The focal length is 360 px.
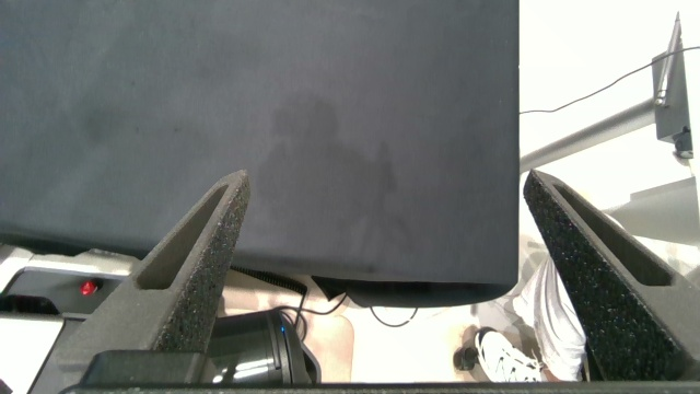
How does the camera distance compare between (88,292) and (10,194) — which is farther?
(88,292)

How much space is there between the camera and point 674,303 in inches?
2.87

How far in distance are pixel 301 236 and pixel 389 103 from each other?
0.174 meters

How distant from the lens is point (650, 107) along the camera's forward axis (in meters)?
0.664

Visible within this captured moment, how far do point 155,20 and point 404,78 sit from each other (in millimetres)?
260

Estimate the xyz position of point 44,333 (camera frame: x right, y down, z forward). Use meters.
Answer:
(-0.261, 0.114, 0.297)

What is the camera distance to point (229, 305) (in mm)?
1012

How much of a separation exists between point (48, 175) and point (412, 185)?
33.4cm

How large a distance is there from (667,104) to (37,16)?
2.944 ft

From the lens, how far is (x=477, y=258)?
1.255ft

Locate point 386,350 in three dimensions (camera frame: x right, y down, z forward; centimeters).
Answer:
(10.0, 47.9, 110.9)

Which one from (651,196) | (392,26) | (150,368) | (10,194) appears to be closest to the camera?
(150,368)

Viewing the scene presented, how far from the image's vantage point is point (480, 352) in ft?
3.500

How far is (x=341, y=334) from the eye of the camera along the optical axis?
107.7cm

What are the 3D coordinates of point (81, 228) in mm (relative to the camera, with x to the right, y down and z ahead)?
(-235, 26, 303)

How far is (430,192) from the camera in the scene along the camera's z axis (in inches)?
15.07

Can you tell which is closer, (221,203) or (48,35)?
(221,203)

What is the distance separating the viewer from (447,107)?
40.5 cm

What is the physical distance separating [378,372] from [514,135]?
91.6 cm

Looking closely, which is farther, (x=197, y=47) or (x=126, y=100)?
(x=197, y=47)

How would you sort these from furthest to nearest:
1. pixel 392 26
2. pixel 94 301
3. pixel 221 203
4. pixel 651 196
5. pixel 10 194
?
pixel 94 301 → pixel 651 196 → pixel 392 26 → pixel 10 194 → pixel 221 203

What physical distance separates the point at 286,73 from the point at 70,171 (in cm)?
21.4

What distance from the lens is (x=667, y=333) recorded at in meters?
0.068
